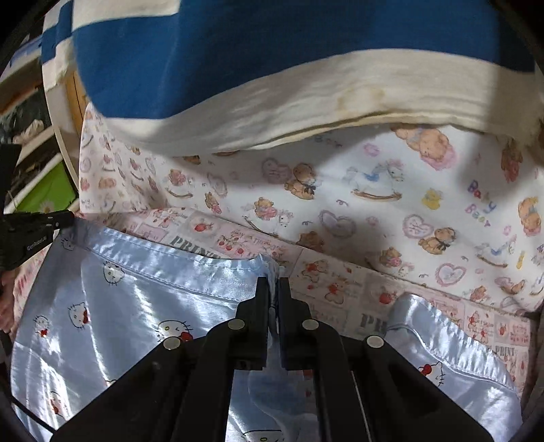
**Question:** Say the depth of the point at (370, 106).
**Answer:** 0.068m or so.

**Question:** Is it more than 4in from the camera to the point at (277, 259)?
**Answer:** yes

